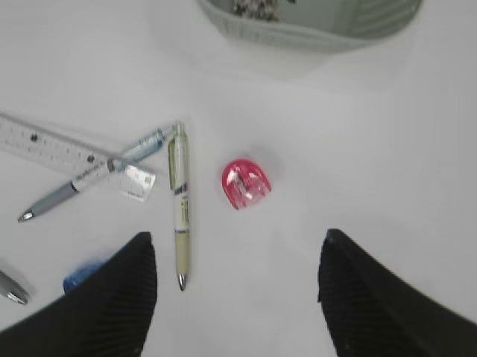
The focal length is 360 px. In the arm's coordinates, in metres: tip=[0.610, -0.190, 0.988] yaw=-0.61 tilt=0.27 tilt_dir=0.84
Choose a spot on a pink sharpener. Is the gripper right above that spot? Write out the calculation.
Pink sharpener: pixel (246, 184)
Going straight down, the gripper lands at: (224, 158)
Gap right in the picture: about 0.018 m
Gap up in the picture: about -0.019 m
Picture right, in the arm's axes = (cos(yaw), sin(yaw)) = (cos(-0.61), sin(-0.61)) = (0.820, -0.573)
Picture up, in the arm's axes = (-sin(yaw), cos(yaw)) = (0.573, 0.820)
Move = gap right * picture right + gap up * picture up = 0.018 * (0.820, -0.573) + (-0.019) * (0.573, 0.820) = (0.004, -0.026) m
New position = tip + move = (0.610, -0.190) + (0.004, -0.026) = (0.614, -0.216) m
Distance to move = sqrt(0.004^2 + (-0.026)^2) = 0.026 m
Lined up (within 0.02 m)? 0.026 >= 0.02, so no
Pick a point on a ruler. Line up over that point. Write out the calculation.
Ruler: pixel (71, 156)
Going straight down, the gripper lands at: (224, 158)
Gap right in the picture: about -0.127 m
Gap up in the picture: about 0.003 m
Picture right, in the arm's axes = (cos(yaw), sin(yaw)) = (cos(-0.61), sin(-0.61)) = (0.820, -0.573)
Picture up, in the arm's axes = (-sin(yaw), cos(yaw)) = (0.573, 0.820)
Move = gap right * picture right + gap up * picture up = -0.127 * (0.820, -0.573) + 0.003 * (0.573, 0.820) = (-0.102, 0.075) m
New position = tip + move = (0.610, -0.190) + (-0.102, 0.075) = (0.508, -0.115) m
Distance to move = sqrt((-0.102)^2 + 0.075^2) = 0.127 m
Lined up before moving (within 0.02 m)? 0.127 >= 0.02, so no
